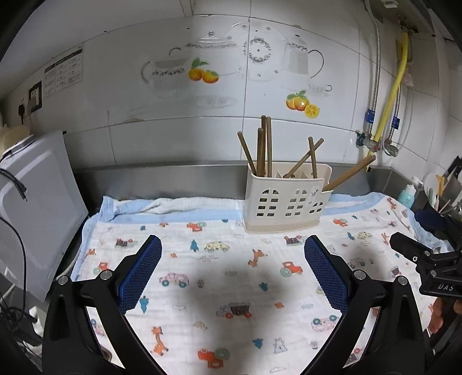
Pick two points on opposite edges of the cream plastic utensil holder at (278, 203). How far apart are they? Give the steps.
Real span ~ 15.5 cm
Opposite edges: (287, 162), (287, 231)
Apparent span = 231 - 162 = 69 px
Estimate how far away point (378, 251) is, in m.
0.32
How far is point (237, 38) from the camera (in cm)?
28.4
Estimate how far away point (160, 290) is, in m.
0.25
